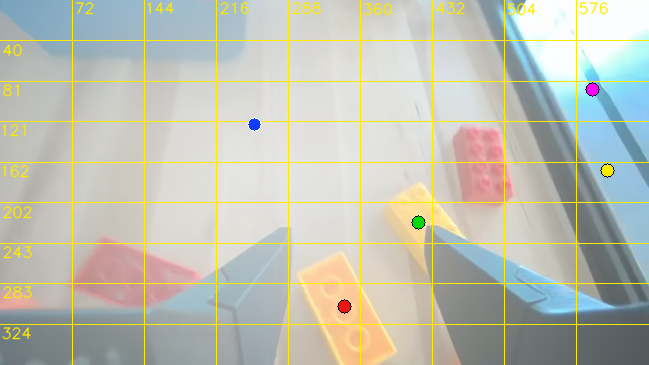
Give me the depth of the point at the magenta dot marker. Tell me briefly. The depth is 66.4 inches.
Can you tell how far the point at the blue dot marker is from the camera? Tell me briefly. Somewhere near 10.8 inches.
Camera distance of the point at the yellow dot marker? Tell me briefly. The camera is 56.7 inches from the point at the yellow dot marker.
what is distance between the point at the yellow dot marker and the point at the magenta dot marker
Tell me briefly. 20.2 inches or so.
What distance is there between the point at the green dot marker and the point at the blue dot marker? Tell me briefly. They're about 6.0 inches apart.
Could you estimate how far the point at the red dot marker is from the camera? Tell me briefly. Estimated at 7.6 inches.
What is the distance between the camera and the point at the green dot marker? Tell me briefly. 8.9 inches or so.
